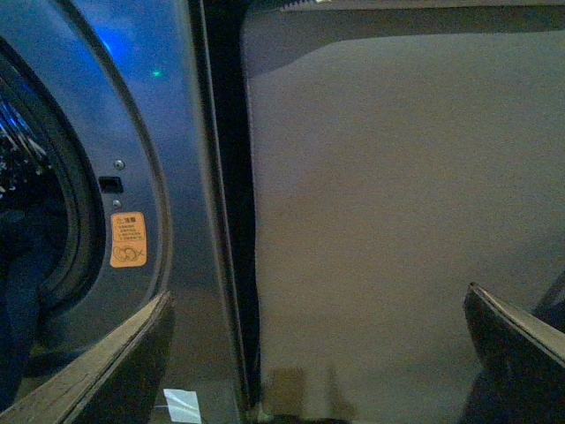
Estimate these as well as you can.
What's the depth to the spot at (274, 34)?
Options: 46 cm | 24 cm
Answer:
24 cm
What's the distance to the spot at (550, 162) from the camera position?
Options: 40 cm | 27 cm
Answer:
27 cm
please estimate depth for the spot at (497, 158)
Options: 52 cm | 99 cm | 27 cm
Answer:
27 cm
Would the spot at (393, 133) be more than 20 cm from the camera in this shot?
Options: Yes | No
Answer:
Yes
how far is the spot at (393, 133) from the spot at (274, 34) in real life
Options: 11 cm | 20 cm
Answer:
11 cm
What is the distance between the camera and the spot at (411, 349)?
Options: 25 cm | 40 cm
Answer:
40 cm
